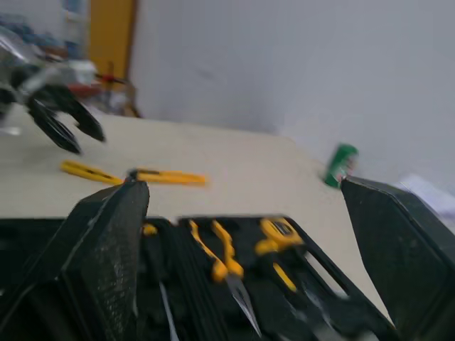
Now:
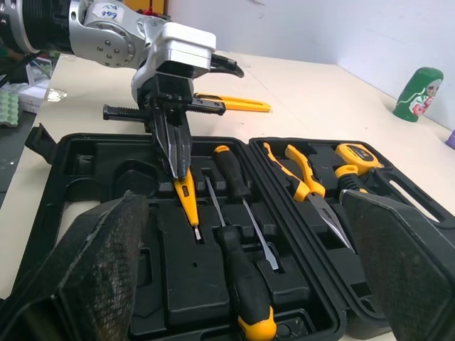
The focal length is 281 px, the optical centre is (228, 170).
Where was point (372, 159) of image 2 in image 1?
[292, 234]
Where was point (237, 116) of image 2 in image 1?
[172, 191]
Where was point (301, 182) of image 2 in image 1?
[220, 263]
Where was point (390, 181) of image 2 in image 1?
[307, 254]
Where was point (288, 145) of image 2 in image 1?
[214, 223]
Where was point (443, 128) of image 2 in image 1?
hidden
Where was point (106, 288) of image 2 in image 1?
on the gripper
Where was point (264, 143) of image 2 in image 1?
[191, 222]
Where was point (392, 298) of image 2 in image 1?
on the gripper
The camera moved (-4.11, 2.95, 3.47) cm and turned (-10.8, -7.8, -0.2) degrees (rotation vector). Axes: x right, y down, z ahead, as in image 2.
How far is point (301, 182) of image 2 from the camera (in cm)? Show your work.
In image 1: (220, 263)
Lens distortion: small
Without the rotation = (220, 263) rotated by (10.8, 7.8, 0.2) degrees = (258, 207)
Parallax in x = 258 - 301 = -43 px
Pixels from centre = 258 - 228 = 30 px
Depth = (focal length * move right - pixels from centre * move ahead) / parallax = (281 * (-4.11) - 30 * 3.47) / (-43) = (-1154.91 - 104.1) / (-43) = -1259.01 / (-43) = 29.3 cm
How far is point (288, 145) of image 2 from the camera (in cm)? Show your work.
In image 1: (214, 223)
Lens distortion: small
Without the rotation = (214, 223) rotated by (10.8, 7.8, 0.2) degrees = (252, 169)
Parallax in x = 252 - 288 = -36 px
Pixels from centre = 252 - 228 = 24 px
Depth = (focal length * move right - pixels from centre * move ahead) / parallax = (281 * (-4.11) - 24 * 3.47) / (-36) = (-1154.91 - 83.28) / (-36) = -1238.19 / (-36) = 34.4 cm
